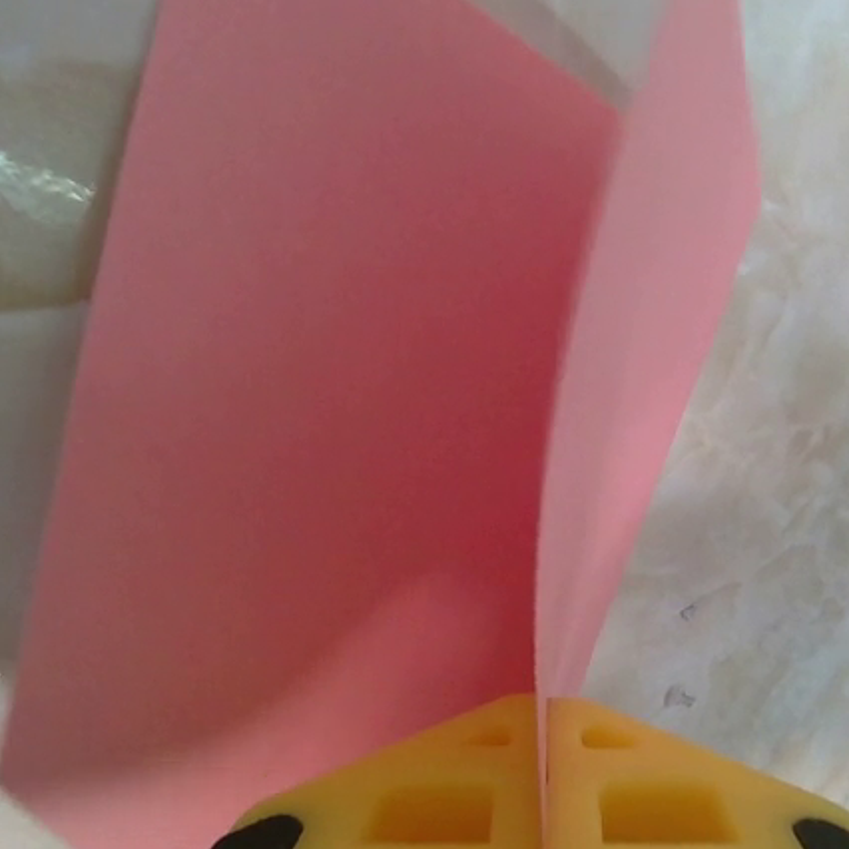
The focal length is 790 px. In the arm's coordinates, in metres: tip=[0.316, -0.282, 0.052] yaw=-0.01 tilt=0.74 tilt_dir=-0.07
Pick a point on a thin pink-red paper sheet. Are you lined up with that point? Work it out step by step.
Thin pink-red paper sheet: pixel (409, 297)
Where the gripper would land if it went straight down: (381, 590)
Gap right in the image ~ 0.009 m
Gap up in the image ~ 0.043 m
Image right, in the arm's axes = (cos(yaw), sin(yaw)) = (cos(-0.01), sin(-0.01)) = (1.000, -0.010)
Image up, in the arm's axes = (-sin(yaw), cos(yaw)) = (0.010, 1.000)
Move = gap right * image right + gap up * image up = 0.009 * (1.000, -0.010) + 0.043 * (0.010, 1.000) = (0.009, 0.043) m
Target = tip + move = (0.316, -0.282) + (0.009, 0.043) = (0.325, -0.239) m
Distance to move = sqrt(0.009**2 + 0.043**2) = 0.044 m
Lined up (within 0.02 m)? 0.044 >= 0.02, so no
